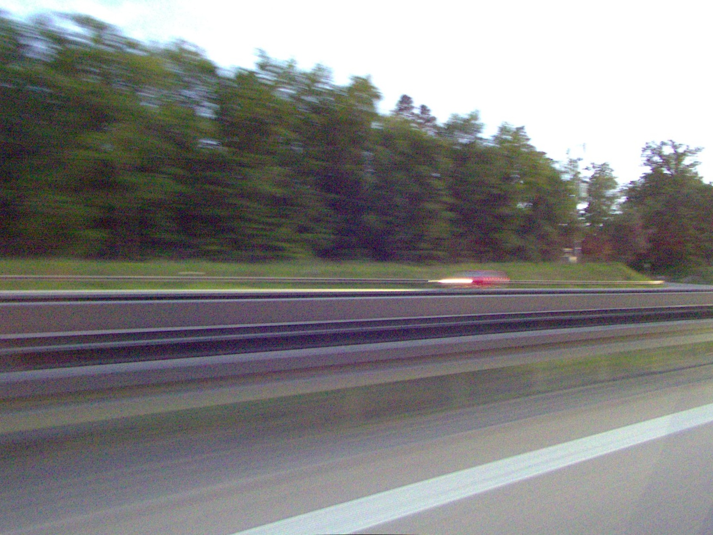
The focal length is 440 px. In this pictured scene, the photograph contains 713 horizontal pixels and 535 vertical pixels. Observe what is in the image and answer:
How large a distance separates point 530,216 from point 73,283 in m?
46.4

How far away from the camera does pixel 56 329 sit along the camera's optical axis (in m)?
2.91

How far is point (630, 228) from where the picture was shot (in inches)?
2233

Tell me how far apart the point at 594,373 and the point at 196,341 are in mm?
5483

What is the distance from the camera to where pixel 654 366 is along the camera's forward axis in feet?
23.3

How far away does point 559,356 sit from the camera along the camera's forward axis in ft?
16.3

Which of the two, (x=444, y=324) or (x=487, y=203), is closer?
(x=444, y=324)

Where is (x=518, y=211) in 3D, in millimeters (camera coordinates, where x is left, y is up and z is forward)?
(-18670, 6169, 50053)

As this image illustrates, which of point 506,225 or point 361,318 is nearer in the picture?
point 361,318

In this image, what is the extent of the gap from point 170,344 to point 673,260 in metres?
86.4

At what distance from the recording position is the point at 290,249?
133 feet

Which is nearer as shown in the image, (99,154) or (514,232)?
(99,154)

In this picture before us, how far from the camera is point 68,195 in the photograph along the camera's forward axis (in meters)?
32.1

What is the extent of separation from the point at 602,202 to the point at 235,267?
166 ft

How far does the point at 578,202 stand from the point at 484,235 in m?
20.8

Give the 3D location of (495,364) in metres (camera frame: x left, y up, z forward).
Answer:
(-1.44, -0.97, 4.49)

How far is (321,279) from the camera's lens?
3254 centimetres

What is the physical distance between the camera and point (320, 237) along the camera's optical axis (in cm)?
4231

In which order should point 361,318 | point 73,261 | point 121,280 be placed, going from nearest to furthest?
point 361,318
point 121,280
point 73,261

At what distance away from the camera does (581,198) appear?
59782 millimetres

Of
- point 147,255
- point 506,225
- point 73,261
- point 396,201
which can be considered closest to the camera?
point 73,261

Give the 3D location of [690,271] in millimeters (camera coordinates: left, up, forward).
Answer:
(-53242, -585, 68481)

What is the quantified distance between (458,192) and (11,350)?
156ft
